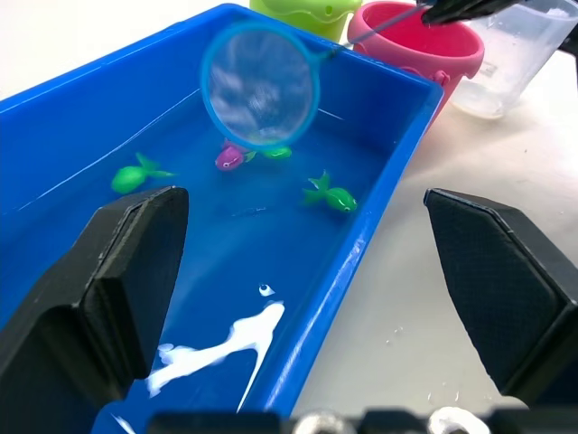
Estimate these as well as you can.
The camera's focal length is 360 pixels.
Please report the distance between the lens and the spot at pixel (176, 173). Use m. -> About 0.261 m
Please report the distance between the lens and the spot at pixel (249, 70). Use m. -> About 0.224 m
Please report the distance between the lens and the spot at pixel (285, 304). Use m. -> About 0.208 m
